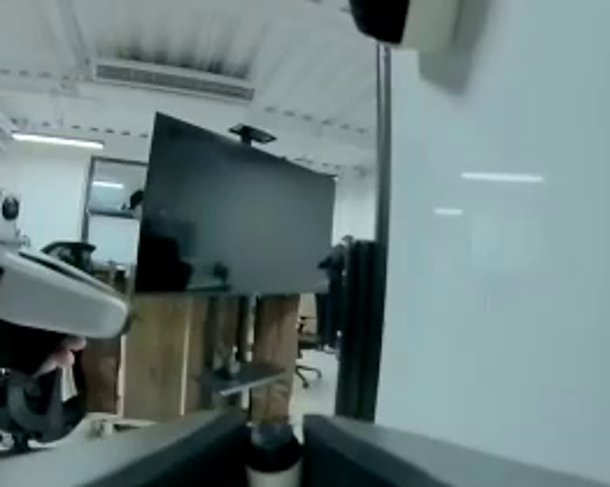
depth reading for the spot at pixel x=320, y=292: 208 centimeters.
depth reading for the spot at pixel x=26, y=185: 355 centimeters.
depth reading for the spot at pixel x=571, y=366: 7 centimeters.
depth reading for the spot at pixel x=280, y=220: 179 centimeters.
